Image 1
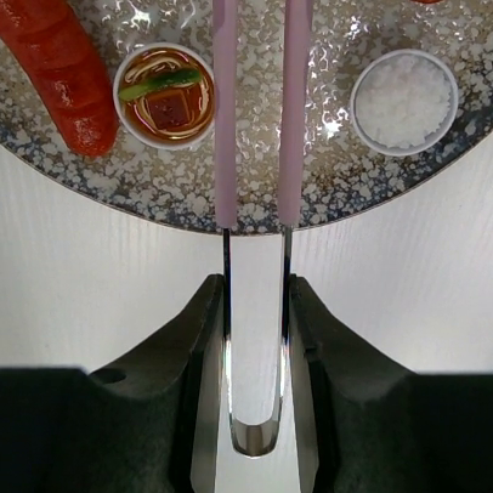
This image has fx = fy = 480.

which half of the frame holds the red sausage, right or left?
left
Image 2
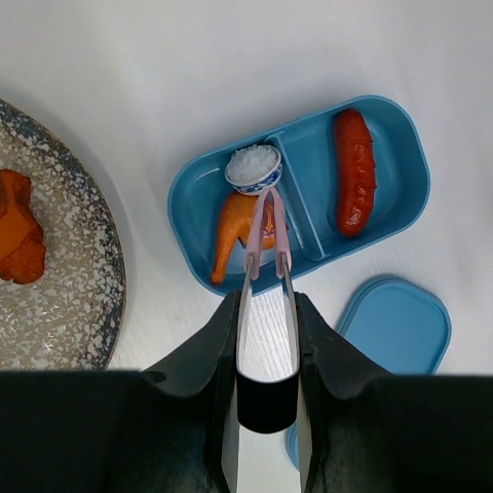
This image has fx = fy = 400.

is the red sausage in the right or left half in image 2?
right
